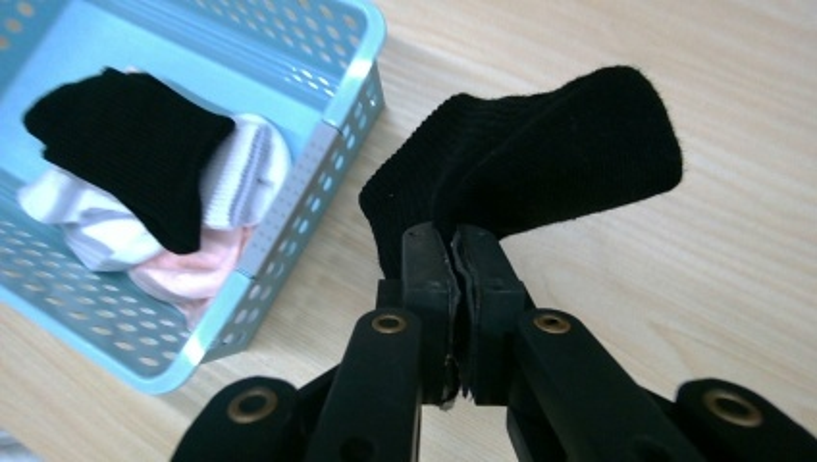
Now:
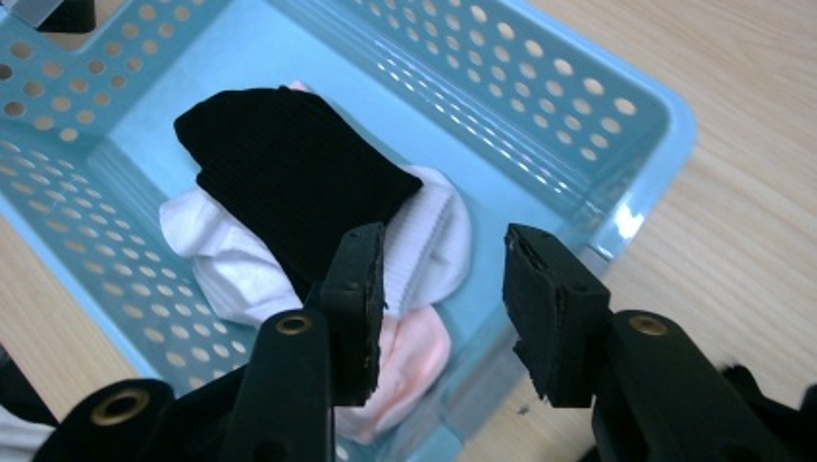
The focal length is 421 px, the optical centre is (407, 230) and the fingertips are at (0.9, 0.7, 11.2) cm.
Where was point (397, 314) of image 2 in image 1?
[230, 226]
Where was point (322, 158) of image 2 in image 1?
[149, 118]
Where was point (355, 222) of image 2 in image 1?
[184, 162]
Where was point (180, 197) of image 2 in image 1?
[36, 178]
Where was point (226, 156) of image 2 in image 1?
[67, 132]
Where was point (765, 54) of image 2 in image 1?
out of view
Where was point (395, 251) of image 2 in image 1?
[222, 178]
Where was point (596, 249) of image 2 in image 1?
[325, 121]
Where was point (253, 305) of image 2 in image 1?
[116, 251]
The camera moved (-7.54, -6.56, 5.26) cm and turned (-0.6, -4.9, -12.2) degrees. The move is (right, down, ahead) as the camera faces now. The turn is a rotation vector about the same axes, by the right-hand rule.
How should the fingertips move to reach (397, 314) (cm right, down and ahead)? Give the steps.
In image 1: (230, 226)
Lens distortion: small
With the camera's turn undone = (230, 226) rotated by (0.6, 4.9, 12.2) degrees = (276, 189)
Shift in y = 189 - 314 = -125 px
Pixels from centre = 189 - 230 = -41 px
Depth = (focal length * move down - pixels from centre * move ahead) / shift = (421 * (-6.56) - (-41) * 5.26) / (-125) = (-2761.76 - (-215.66)) / (-125) = -2546.1 / (-125) = 20.4 cm
Right of the camera = (x - centre x) * depth / focal length = (397 - 407) * 20.4 / 421 = -0.5 cm
Down from the camera = (y - centre y) * depth / focal length = (314 - 230) * 20.4 / 421 = 4.1 cm
Offset = (right, down, depth) - fingertips = (-0.5, 4.1, 20.4) - (0.9, 0.7, 11.2) = (-1.4, 3.4, 9.2) cm
Would the fingertips close on that exact spot? no
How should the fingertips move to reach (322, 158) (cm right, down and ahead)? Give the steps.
In image 1: (149, 118)
Lens distortion: small
With the camera's turn undone = (149, 118) rotated by (0.6, 4.9, 12.2) degrees = (223, 72)
Shift in x = 223 - 322 = -99 px
Pixels from centre = 223 - 407 = -184 px
Depth = (focal length * move right - pixels from centre * move ahead) / shift = (421 * (-7.54) - (-184) * 5.26) / (-99) = (-3174.34 - (-967.84)) / (-99) = -2206.5 / (-99) = 22.3 cm
Right of the camera = (x - centre x) * depth / focal length = (322 - 407) * 22.3 / 421 = -4.5 cm
Down from the camera = (y - centre y) * depth / focal length = (158 - 230) * 22.3 / 421 = -3.8 cm
Offset = (right, down, depth) - fingertips = (-4.5, -3.8, 22.3) - (0.9, 0.7, 11.2) = (-5.4, -4.5, 11.1) cm
Would the fingertips close on that exact spot? no
